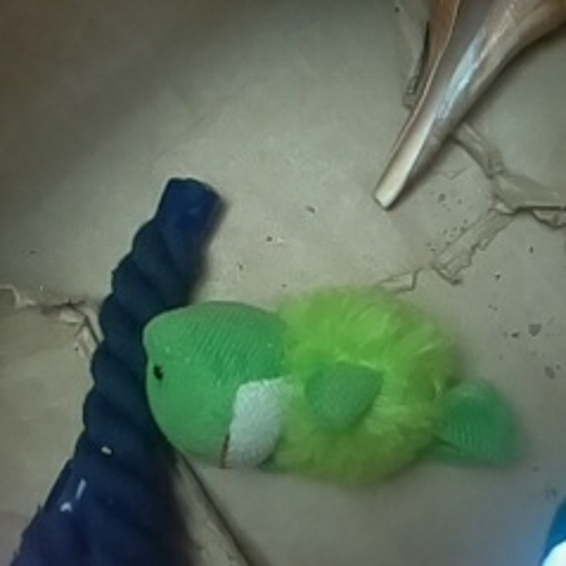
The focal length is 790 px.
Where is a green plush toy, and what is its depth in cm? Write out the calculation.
Pixel: (332, 384)
Endpoints: (151, 407), (453, 375)
Size in the image = √((453 − 151)² + (407 − 375)²) = 304 px
Physical size ≈ 6.2 cm
Distance = focal length × physical size / size in the image = 790 × 6.2 / 304 = 16.1 cm
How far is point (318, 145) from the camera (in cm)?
19.5
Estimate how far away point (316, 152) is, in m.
0.195
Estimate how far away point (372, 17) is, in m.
0.196
